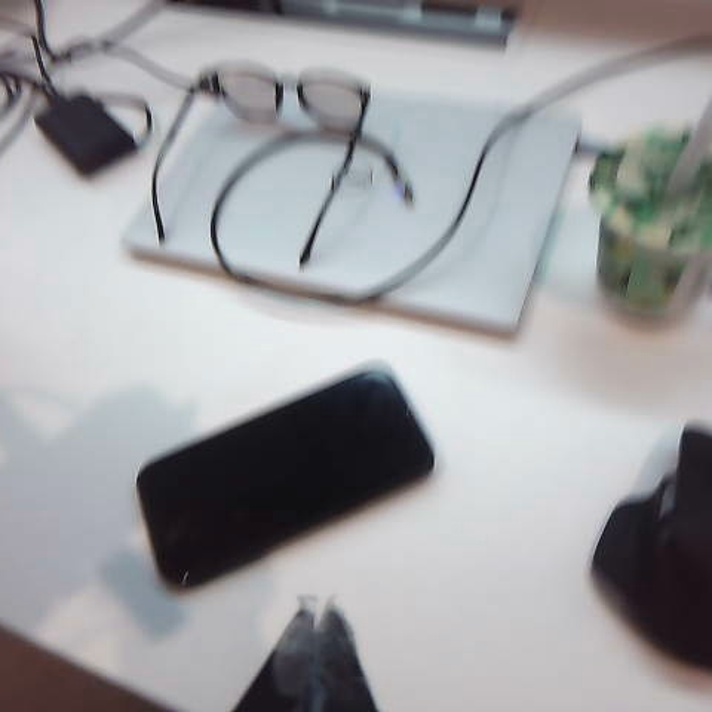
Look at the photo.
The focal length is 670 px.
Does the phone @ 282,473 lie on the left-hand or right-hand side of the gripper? To reach the phone @ 282,473, the hand has to go left.
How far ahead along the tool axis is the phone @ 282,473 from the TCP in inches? To be level with the phone @ 282,473, the gripper must still advance 8.9 inches.
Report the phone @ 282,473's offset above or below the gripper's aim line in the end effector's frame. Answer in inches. In gripper coordinates, the vertical correction needed to align with the phone @ 282,473 is 6.9 inches down.
